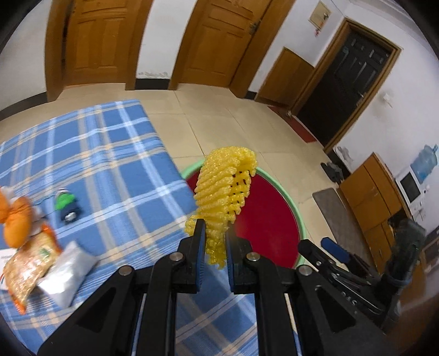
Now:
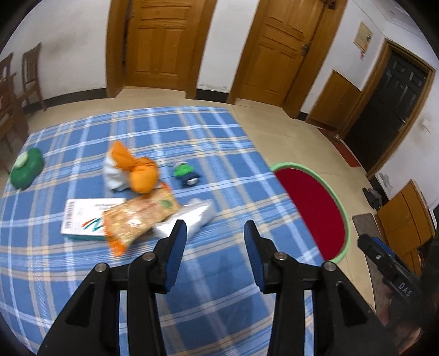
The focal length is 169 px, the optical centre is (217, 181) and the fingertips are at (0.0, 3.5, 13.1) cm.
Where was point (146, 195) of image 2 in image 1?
[26, 246]
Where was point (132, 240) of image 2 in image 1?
[26, 299]
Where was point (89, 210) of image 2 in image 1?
out of view
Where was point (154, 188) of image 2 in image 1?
[32, 235]
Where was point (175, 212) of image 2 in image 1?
[53, 263]
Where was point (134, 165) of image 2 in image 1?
[7, 215]
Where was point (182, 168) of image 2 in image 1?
[60, 200]
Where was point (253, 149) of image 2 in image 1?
[159, 150]
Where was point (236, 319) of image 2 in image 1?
out of view
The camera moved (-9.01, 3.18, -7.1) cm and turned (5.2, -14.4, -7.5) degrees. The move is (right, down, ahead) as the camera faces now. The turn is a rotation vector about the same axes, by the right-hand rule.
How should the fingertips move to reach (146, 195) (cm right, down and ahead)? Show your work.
In image 1: (26, 246)
Lens distortion: too large to triangulate
Depth by eye ≈ 18.0 cm
Right of the camera ≈ -8.0 cm
Down from the camera ≈ 1.7 cm
From the fingertips = (right, down, depth) - fingertips = (-8.0, 1.7, 18.0) - (0.0, 3.5, 13.1) = (-8.0, -1.8, 4.9) cm
Between the fingers? no
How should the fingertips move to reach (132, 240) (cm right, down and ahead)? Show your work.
In image 1: (26, 299)
Lens distortion: too large to triangulate
Depth by eye ≈ 14.4 cm
Right of the camera ≈ -8.4 cm
Down from the camera ≈ 5.8 cm
From the fingertips = (right, down, depth) - fingertips = (-8.4, 5.8, 14.4) - (0.0, 3.5, 13.1) = (-8.4, 2.3, 1.3) cm
Between the fingers? no
